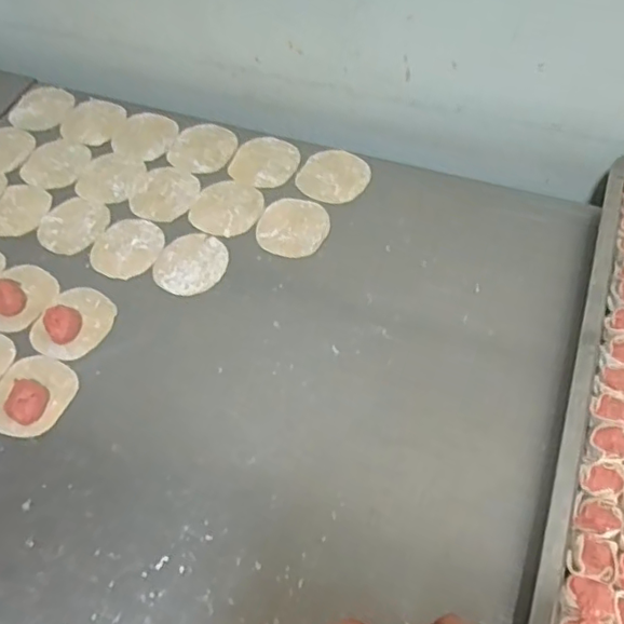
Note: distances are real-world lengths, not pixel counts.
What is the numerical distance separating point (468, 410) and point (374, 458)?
0.09 meters

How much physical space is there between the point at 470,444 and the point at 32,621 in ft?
1.22

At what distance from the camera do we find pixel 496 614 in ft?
1.49

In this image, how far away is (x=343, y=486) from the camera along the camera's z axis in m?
0.51

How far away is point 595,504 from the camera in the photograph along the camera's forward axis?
462 millimetres

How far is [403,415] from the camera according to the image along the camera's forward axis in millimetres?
540

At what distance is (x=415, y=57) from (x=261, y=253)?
0.848 feet

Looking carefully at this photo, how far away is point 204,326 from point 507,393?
289mm

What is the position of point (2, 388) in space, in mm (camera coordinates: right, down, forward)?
(-287, 71, 576)

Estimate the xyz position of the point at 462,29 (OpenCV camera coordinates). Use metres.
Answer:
(0.148, -0.277, 0.609)

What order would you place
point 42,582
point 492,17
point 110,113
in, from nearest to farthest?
point 42,582, point 492,17, point 110,113

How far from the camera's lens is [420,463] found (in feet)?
1.69

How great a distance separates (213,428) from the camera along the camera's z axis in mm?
543

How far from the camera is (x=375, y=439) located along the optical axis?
20.89 inches

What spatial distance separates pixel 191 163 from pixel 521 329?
41.1 cm

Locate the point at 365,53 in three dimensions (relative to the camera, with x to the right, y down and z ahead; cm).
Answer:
(5.7, -27.6, 66.2)

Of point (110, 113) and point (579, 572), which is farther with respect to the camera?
point (110, 113)

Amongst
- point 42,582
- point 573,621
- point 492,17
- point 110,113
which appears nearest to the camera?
point 573,621

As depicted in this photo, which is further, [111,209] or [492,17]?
[111,209]

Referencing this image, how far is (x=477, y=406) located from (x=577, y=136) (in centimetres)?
31.4

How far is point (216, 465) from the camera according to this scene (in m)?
0.53

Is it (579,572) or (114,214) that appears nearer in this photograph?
(579,572)

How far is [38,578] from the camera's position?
49.0cm
